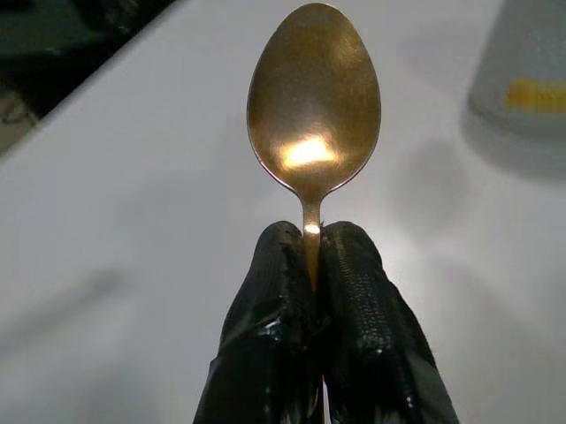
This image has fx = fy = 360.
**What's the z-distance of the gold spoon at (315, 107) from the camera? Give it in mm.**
I'd say 116 mm.

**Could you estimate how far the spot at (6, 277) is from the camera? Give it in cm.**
18.7 cm, roughly.

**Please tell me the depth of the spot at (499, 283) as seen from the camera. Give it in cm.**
It's about 15.9 cm away.

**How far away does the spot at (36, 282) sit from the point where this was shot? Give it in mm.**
Roughly 183 mm from the viewpoint.

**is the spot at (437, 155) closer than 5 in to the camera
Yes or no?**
No

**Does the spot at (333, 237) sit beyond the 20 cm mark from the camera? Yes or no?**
No

